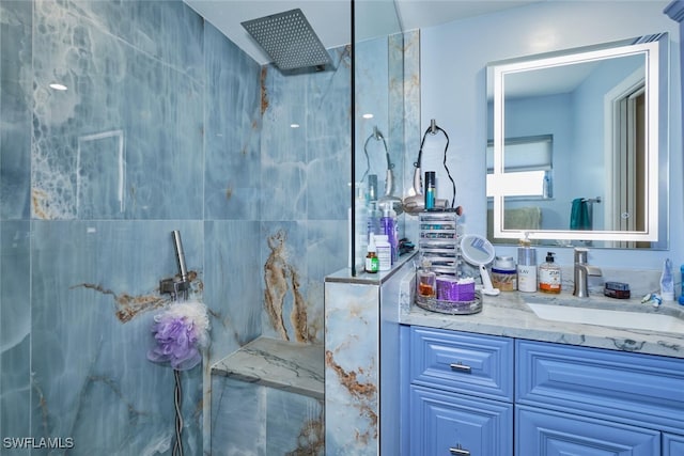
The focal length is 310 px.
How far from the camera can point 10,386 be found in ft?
2.56

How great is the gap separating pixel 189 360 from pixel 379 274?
876 millimetres

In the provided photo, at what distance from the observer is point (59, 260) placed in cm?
88

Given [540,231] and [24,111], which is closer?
[24,111]

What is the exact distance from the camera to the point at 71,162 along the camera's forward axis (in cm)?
91

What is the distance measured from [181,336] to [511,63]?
1.85m

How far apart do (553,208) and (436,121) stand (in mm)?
689

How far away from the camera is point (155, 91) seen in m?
1.17

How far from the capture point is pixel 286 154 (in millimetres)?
1771

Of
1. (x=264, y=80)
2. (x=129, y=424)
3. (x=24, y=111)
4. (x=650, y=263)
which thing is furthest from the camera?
(x=264, y=80)

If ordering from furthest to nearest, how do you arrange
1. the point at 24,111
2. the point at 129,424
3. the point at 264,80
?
the point at 264,80 > the point at 129,424 > the point at 24,111

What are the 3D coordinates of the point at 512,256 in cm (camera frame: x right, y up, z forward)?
(82, -14, 146)

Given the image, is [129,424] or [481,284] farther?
[481,284]

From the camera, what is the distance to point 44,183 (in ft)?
2.79

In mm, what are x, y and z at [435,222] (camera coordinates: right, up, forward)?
(415, 24, 1355)

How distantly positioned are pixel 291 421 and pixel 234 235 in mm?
907

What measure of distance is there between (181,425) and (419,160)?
62.8 inches

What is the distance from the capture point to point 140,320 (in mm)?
1119

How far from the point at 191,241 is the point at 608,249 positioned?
1819 mm

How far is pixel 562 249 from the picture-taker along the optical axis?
139 cm

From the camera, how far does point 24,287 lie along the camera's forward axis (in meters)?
0.81

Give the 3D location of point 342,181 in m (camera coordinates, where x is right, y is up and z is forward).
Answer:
(0.00, 0.26, 1.66)
